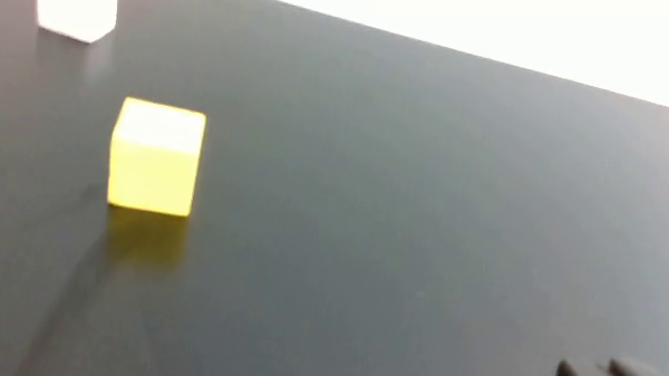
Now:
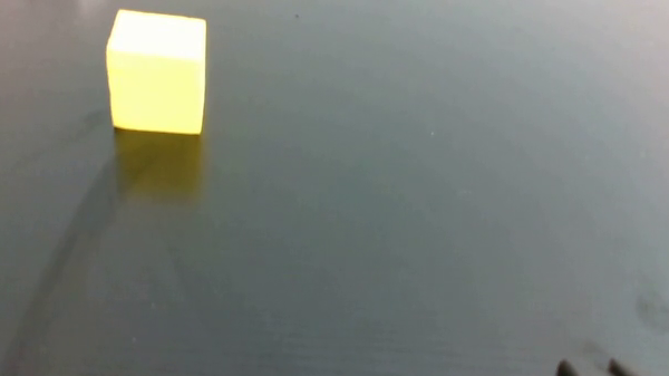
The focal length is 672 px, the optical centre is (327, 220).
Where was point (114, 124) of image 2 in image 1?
[109, 200]
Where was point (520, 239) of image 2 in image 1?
[466, 344]
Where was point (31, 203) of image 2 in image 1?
[26, 272]
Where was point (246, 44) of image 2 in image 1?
[238, 127]
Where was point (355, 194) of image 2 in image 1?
[323, 287]
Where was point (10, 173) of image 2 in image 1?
[9, 240]
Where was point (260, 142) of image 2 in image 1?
[241, 228]
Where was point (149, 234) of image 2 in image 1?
[132, 312]
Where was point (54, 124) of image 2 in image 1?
[53, 194]
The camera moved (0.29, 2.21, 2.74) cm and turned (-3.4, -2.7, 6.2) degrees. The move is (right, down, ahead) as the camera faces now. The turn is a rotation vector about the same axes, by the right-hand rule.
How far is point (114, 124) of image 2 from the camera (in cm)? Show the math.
Match in image 1: (109, 200)
Lens distortion: small
Without the rotation = (109, 200) rotated by (3.4, 2.7, -6.2) degrees = (140, 182)
Disparity in y = 182 - 124 = 58 px
Pixels from centre = 182 - 220 = -38 px
Depth = (focal length · move down - pixels from centre · move ahead) / disparity = (672 · 2.21 - (-38) · 2.74) / 58 = (1485.12 - (-104.12)) / 58 = 1589.24 / 58 = 27.4 cm
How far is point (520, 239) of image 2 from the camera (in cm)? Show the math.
Match in image 1: (466, 344)
Lens distortion: small
Without the rotation = (466, 344) rotated by (3.4, 2.7, -6.2) degrees = (509, 287)
Disparity in y = 287 - 239 = 48 px
Pixels from centre = 287 - 220 = 67 px
Depth = (focal length · move down - pixels from centre · move ahead) / disparity = (672 · 2.21 - 67 · 2.74) / 48 = (1485.12 - 183.58) / 48 = 1301.54 / 48 = 27.1 cm
